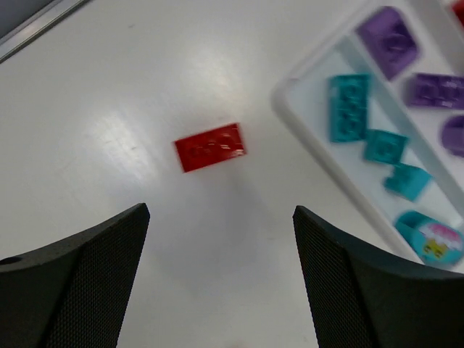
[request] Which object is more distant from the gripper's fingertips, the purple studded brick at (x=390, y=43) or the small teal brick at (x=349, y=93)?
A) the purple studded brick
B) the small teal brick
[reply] A
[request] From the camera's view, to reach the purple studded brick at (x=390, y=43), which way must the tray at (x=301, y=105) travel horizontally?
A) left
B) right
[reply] B
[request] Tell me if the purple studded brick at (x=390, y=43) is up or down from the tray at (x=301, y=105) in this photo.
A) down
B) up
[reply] B
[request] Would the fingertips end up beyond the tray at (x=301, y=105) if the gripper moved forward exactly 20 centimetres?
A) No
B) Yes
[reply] B
